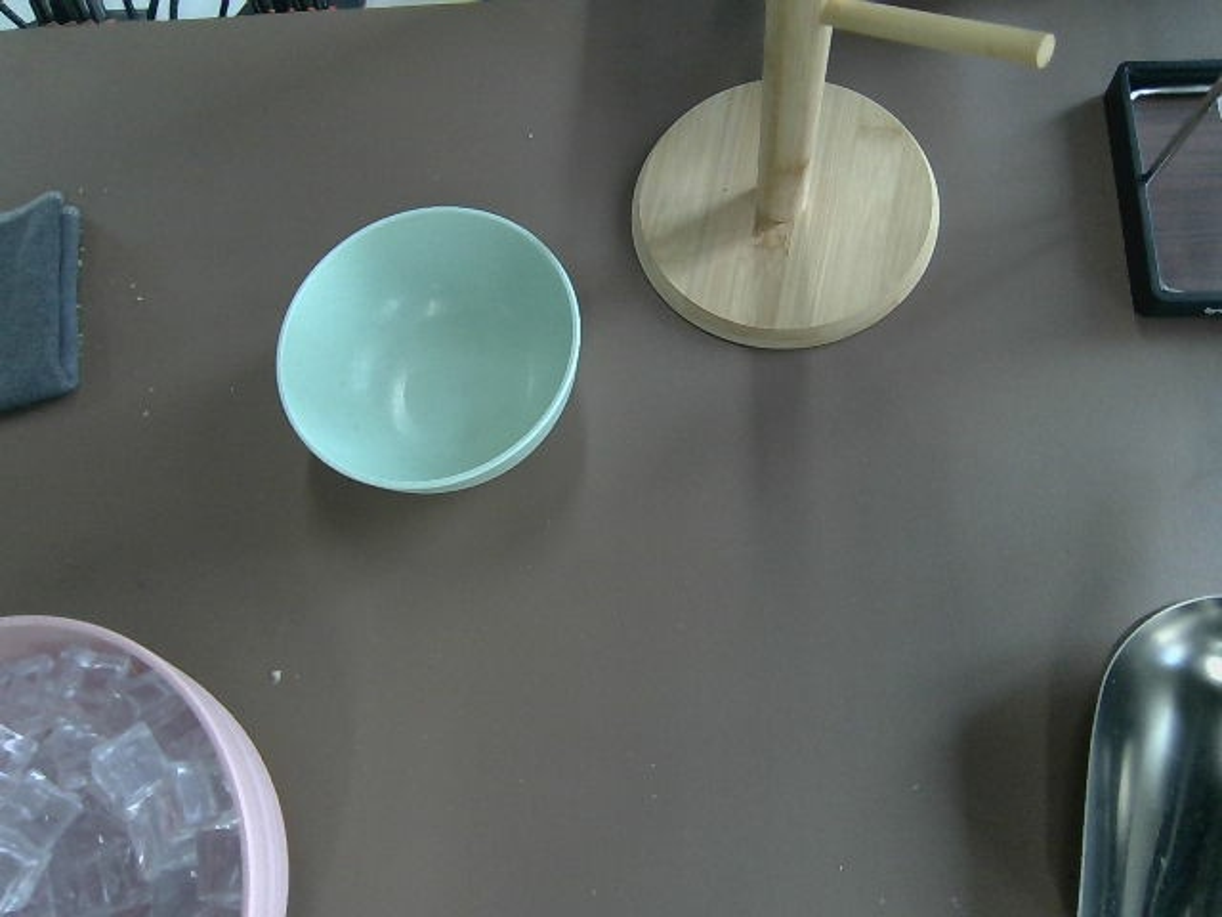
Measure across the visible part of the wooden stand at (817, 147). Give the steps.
Real size ≈ 12.8 cm
Edge pixels: (722, 92), (936, 217)
Apparent size = √((936 - 722)² + (217 - 92)²) = 248 px
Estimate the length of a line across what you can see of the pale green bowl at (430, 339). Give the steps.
Real size ≈ 13.3 cm
Edge pixels: (277, 349), (577, 349)
Apparent size = 577 - 277 = 300 px
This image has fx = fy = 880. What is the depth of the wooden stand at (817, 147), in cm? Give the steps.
Depth = focal length · real size / apparent size = 880 · 12.8 / 248 = 45.4 cm
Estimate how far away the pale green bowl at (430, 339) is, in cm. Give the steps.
Depth = focal length · real size / apparent size = 880 · 13.3 / 300 = 39.0 cm
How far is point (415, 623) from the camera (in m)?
0.400
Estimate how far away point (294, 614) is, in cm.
40.8
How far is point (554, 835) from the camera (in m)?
0.364
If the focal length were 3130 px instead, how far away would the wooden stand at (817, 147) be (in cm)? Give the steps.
Depth = focal length · real size / apparent size = 3130 · 12.8 / 248 = 161.5 cm
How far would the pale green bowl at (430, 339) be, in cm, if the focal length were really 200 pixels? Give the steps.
Depth = focal length · real size / apparent size = 200 · 13.3 / 300 = 8.9 cm
